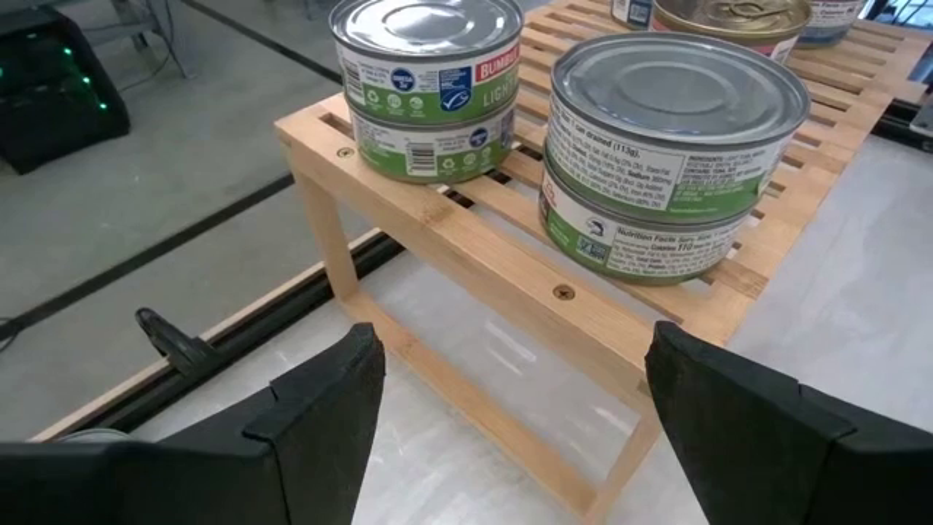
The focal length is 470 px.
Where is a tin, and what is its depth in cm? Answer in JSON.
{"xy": [656, 254], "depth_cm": 17.1}
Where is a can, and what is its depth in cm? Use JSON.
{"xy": [426, 50], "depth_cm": 18.6}
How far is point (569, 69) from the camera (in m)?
0.172
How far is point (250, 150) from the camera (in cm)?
193.8
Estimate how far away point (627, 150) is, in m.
0.146
